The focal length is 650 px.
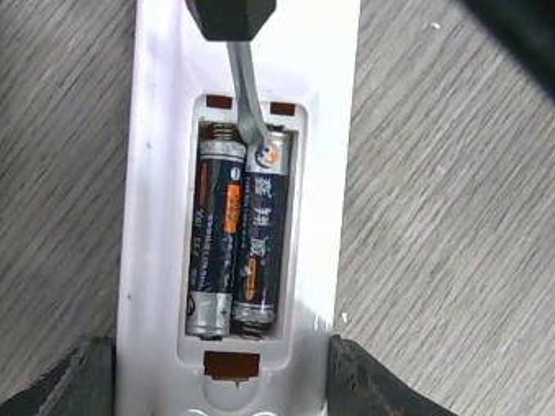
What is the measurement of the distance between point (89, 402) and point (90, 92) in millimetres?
76

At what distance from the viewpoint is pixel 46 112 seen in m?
0.147

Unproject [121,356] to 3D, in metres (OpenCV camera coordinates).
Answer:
(-0.034, 0.032, 0.136)

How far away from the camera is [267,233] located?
14.0 centimetres

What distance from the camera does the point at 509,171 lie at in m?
0.172

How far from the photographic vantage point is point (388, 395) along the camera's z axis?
102 millimetres

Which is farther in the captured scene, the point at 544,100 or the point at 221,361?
the point at 544,100

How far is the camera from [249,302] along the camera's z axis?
0.456 ft

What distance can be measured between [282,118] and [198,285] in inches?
1.57

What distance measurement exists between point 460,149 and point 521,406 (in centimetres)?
7.1

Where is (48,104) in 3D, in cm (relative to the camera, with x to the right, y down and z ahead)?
(-5.3, -2.4, 14.7)

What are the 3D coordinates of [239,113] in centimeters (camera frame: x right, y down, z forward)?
(-0.8, -1.9, 13.3)

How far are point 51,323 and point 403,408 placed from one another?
88mm

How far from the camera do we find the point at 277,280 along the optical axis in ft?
0.466

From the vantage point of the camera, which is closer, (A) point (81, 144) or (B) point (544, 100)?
(A) point (81, 144)

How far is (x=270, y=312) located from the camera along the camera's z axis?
0.140m

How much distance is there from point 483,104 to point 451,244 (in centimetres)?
3.7

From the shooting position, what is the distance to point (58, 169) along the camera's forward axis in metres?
0.147

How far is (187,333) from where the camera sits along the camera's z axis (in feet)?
0.451

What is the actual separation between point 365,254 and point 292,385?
0.040m
